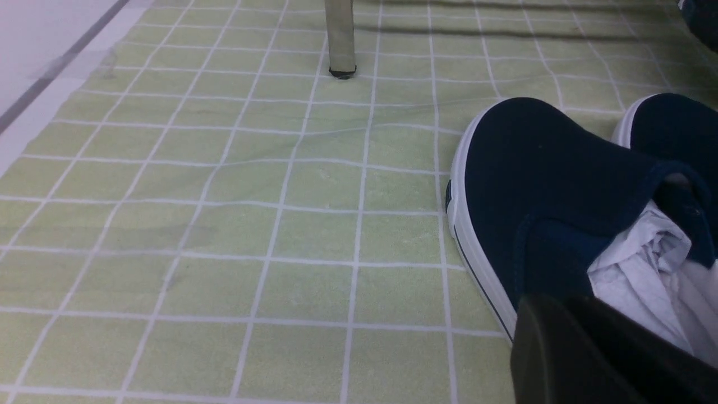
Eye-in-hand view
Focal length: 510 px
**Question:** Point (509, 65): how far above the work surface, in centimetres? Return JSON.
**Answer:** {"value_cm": 0.0}

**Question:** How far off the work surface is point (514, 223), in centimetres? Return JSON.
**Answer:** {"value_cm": 4.2}

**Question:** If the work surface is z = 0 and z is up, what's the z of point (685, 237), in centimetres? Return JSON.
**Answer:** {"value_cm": 6.0}

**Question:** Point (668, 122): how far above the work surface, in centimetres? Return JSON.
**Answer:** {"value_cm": 3.7}

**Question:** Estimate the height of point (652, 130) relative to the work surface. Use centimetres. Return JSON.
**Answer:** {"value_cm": 3.3}

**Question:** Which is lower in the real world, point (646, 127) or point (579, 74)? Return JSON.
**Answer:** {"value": "point (579, 74)"}

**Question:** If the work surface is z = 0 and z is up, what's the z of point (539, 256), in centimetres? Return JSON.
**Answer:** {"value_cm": 4.7}

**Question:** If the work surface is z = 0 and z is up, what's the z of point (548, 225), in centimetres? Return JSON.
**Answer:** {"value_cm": 5.3}

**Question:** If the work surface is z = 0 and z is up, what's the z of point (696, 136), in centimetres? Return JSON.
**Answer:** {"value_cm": 4.0}

